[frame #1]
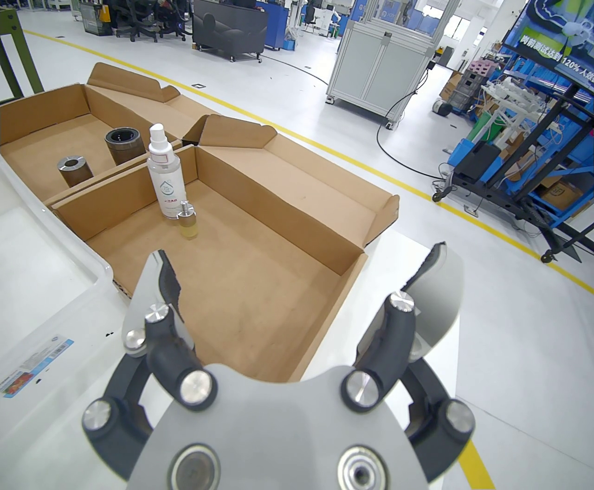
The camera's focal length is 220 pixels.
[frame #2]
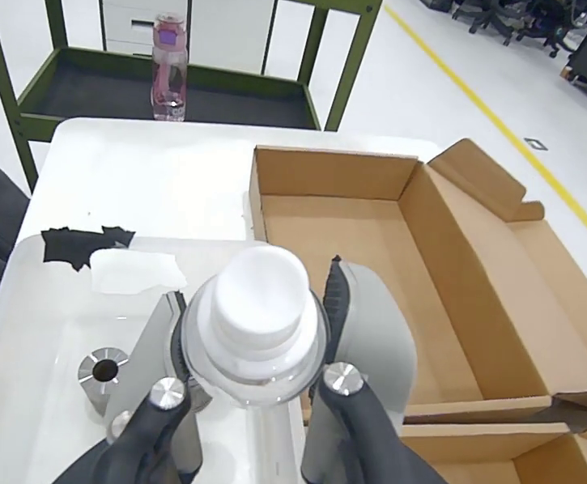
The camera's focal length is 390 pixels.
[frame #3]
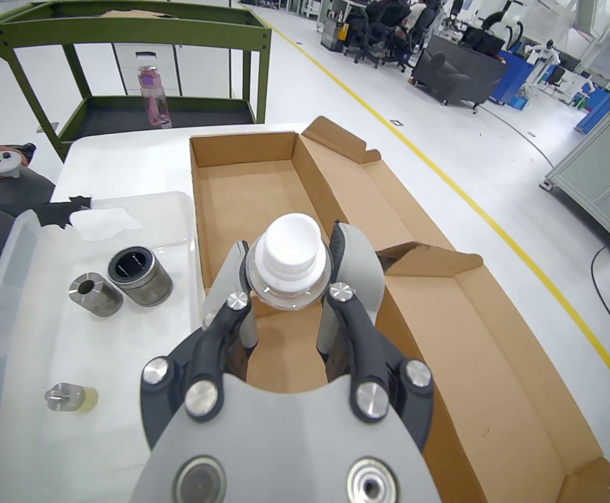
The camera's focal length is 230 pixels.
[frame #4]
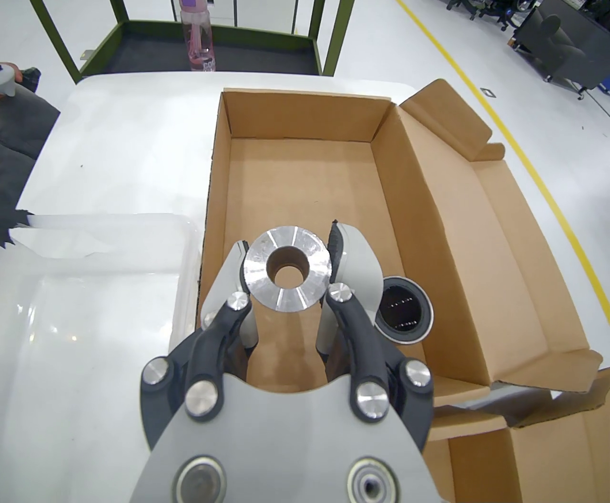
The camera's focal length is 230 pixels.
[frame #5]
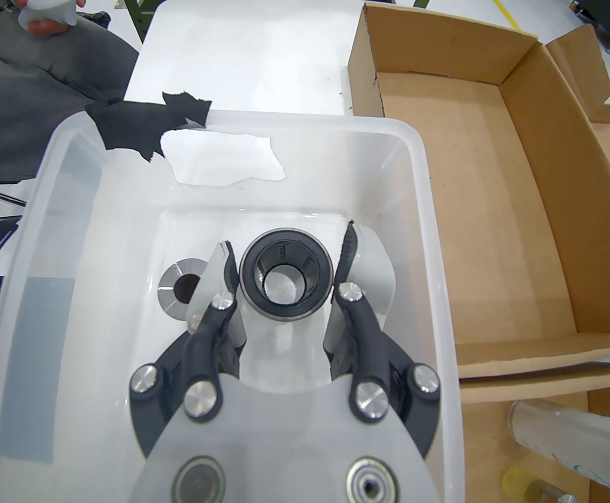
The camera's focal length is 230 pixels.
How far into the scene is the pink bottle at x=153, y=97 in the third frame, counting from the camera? Maybe 0.75 m.
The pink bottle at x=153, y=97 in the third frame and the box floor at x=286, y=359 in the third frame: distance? Around 0.92 m.
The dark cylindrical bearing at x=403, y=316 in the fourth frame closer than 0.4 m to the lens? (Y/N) Y
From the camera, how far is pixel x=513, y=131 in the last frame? 0.25 m.
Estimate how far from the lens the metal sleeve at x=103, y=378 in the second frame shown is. It's 0.27 m away.
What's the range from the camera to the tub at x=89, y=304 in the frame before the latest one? Approximately 0.22 m.
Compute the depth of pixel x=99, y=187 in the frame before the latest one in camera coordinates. Approximately 0.27 m.
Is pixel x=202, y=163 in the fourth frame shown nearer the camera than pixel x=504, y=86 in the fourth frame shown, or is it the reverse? Closer: pixel x=202, y=163 in the fourth frame shown
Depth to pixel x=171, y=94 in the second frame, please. Its depth is about 0.92 m.
